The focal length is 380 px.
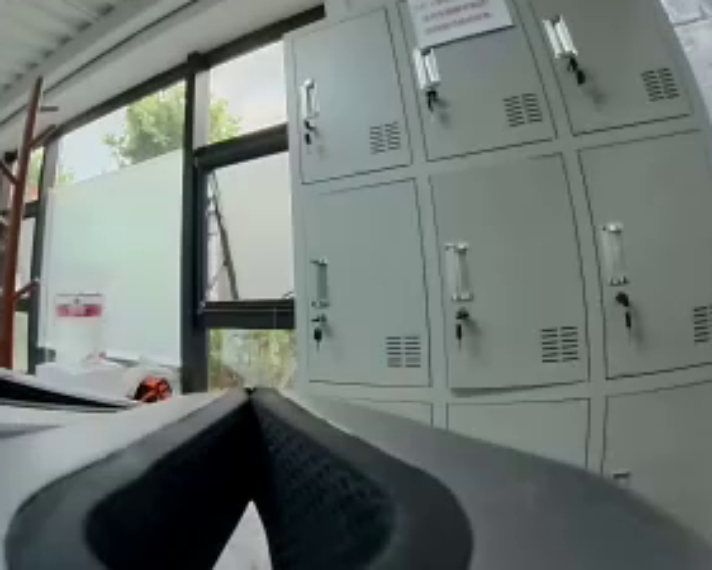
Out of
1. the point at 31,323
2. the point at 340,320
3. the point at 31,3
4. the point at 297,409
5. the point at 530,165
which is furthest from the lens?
the point at 31,323

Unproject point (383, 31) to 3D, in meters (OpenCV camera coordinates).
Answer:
(0.095, -0.597, 0.808)

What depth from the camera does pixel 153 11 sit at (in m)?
1.519

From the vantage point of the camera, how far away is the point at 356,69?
833 mm

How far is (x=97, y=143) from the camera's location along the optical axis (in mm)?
2232

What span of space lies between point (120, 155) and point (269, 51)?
4.162 feet

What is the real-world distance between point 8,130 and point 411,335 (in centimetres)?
364.7

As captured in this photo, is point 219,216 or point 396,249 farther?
point 219,216

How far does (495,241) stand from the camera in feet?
2.466

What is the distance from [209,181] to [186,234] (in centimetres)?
31.9

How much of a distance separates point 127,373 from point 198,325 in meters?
0.427

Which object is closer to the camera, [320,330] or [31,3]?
[320,330]

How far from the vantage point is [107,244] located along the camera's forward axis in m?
2.123

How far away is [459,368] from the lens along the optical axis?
2.538 feet

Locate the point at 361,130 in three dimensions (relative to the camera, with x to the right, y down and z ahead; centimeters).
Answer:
(2.2, -34.7, 83.3)

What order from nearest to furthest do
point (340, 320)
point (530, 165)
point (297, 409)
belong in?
point (297, 409) < point (530, 165) < point (340, 320)

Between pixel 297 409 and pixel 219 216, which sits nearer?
pixel 297 409

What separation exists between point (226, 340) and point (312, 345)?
48.79 inches

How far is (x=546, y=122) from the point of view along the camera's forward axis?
714 mm

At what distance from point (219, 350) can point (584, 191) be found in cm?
179.1

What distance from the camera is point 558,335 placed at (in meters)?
0.717

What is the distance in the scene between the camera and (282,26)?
1711mm

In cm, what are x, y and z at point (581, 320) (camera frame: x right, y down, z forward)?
(41.5, 7.5, 70.5)
